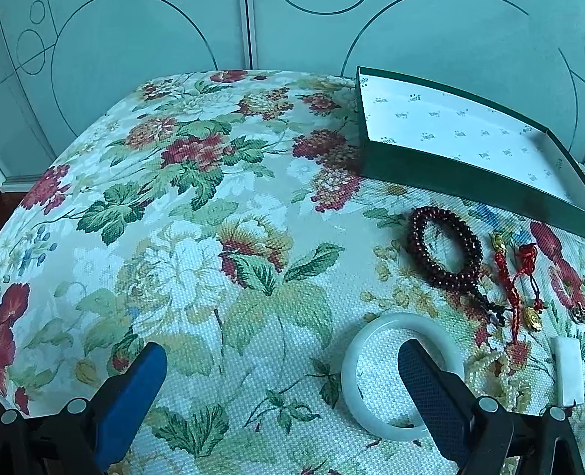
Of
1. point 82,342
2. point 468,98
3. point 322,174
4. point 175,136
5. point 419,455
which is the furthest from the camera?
point 468,98

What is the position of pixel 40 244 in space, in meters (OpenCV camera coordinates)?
(-0.231, -0.001, 0.188)

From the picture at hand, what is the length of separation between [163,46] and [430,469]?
0.66 meters

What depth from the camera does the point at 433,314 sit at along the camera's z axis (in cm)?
15.3

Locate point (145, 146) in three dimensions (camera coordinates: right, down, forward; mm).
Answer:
(-155, -101, 267)

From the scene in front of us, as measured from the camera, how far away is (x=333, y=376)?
13.2cm

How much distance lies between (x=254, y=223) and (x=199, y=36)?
0.43 m

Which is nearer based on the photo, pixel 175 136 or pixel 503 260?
pixel 503 260

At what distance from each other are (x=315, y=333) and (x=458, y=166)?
6.62 inches

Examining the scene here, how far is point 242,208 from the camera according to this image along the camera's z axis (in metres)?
0.20

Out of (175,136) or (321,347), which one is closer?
(321,347)

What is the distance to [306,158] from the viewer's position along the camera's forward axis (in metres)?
0.24

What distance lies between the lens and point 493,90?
1.173 feet

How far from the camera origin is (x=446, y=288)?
0.16 metres

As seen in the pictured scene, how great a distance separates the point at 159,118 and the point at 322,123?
19.8cm

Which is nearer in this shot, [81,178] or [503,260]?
[503,260]

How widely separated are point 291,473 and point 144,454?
0.249 feet

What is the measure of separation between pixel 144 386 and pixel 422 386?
100 mm

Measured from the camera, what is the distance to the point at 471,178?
0.20 meters

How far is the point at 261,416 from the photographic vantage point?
118 millimetres

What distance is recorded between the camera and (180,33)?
1.300ft

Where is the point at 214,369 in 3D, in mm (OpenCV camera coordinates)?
(-40, 68, 133)

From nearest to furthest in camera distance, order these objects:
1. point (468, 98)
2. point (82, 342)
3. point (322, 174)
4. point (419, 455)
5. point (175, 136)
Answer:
point (419, 455) < point (82, 342) < point (322, 174) < point (175, 136) < point (468, 98)
